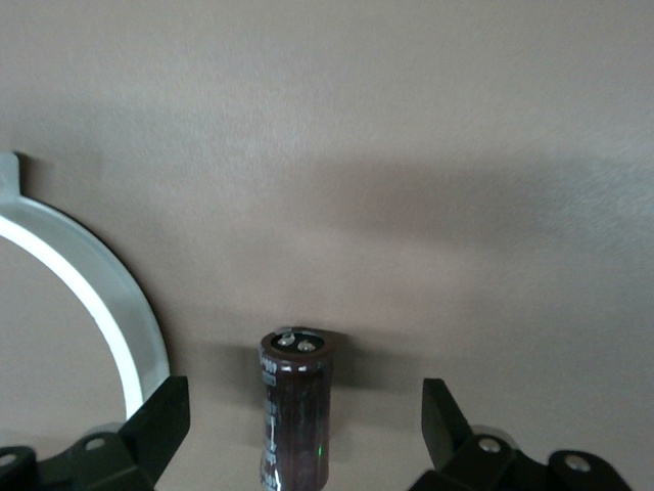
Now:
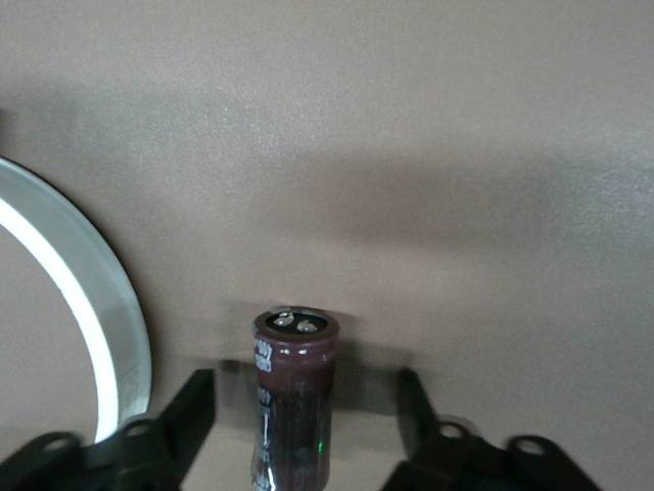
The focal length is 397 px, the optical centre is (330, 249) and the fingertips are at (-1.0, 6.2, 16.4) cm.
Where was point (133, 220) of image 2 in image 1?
[145, 241]
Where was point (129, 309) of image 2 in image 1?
[146, 322]
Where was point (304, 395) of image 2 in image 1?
[304, 405]
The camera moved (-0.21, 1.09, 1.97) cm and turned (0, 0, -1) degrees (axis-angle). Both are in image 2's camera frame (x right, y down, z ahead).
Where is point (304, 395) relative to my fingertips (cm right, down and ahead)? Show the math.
Same point in image 1: (304, 405)
Lens distortion: small
Without the rotation = (304, 405) rotated by (0, 0, 1) degrees = (301, 405)
Disparity in y = 405 - 395 = 10 px
Pixels from centre = 405 - 249 = 156 px
Depth = (focal length × move down - pixels from centre × move ahead) / disparity = (397 × 1.09 - 156 × 1.97) / 10 = (432.73 - 307.32) / 10 = 125.41 / 10 = 12.5 cm
Right of the camera = (x - centre x) × depth / focal length = (304 - 330) × 12.5 / 397 = -0.8 cm
Down from the camera = (y - centre y) × depth / focal length = (395 - 249) × 12.5 / 397 = 4.6 cm
Offset = (right, down, depth) - fingertips = (-0.8, 4.6, 12.5) - (-1.0, 6.2, 16.4) = (0.2, -1.6, -3.9) cm
Is that point where the fingertips would close? no
